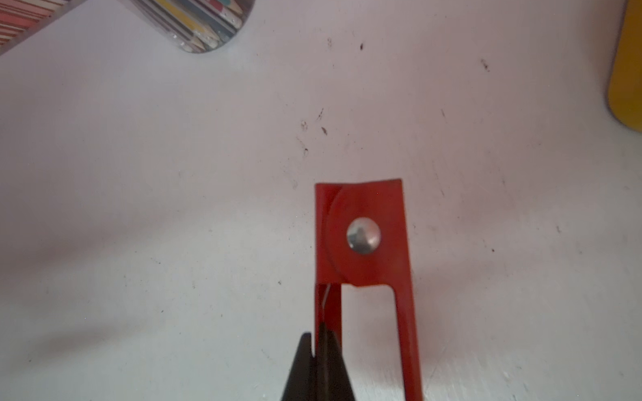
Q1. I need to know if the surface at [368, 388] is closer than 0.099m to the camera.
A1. No

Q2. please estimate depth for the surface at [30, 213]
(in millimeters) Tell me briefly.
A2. The camera is separated from the surface at [30, 213] by 258mm.

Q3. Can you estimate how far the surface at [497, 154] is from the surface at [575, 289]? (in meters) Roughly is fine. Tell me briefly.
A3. distance from the surface at [575, 289] to the surface at [497, 154] is roughly 0.08m

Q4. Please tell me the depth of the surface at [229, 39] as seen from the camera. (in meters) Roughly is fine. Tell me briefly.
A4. In camera coordinates, the surface at [229, 39] has a depth of 0.21m.

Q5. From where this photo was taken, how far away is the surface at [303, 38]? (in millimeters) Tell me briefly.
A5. Along the camera's viewing axis, the surface at [303, 38] is 193mm out.

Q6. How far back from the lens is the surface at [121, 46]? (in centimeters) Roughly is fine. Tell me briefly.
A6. The z-distance from the camera to the surface at [121, 46] is 24cm.

